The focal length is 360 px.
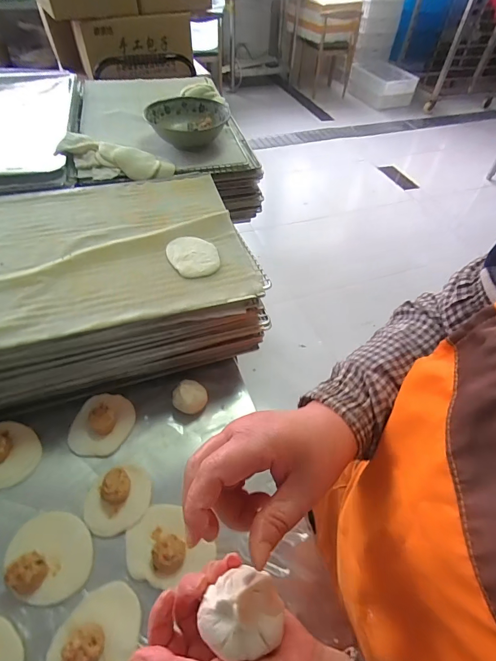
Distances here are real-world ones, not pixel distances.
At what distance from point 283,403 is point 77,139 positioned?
112.3 centimetres

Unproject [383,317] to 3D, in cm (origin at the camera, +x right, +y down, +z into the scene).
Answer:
(63.6, -6.2, 168.2)

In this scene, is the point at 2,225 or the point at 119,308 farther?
the point at 2,225

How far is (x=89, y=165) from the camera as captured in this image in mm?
768

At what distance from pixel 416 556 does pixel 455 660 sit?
4.5cm

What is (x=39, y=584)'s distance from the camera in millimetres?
429

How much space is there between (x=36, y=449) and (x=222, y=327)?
332 mm

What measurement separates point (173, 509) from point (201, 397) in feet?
0.533

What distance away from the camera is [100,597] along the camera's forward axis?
0.431 meters

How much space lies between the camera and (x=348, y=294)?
1.728m

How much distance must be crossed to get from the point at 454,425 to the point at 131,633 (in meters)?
0.431

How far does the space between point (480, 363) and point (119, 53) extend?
2.057m

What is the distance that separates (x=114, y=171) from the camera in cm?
76.4

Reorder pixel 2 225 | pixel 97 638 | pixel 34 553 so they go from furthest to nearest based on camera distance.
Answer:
pixel 2 225
pixel 34 553
pixel 97 638

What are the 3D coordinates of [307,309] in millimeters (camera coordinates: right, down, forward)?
(290, -101, 1735)

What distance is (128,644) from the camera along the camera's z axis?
1.312ft

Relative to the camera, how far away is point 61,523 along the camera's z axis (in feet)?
1.553

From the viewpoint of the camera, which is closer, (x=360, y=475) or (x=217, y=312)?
(x=360, y=475)

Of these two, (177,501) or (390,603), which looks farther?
(177,501)

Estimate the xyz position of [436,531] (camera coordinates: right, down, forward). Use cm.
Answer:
(9.9, 10.6, 19.0)

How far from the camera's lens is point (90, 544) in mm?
464

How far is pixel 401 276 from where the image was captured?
176.2 centimetres

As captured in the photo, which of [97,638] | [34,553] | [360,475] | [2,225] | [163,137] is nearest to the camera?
[360,475]
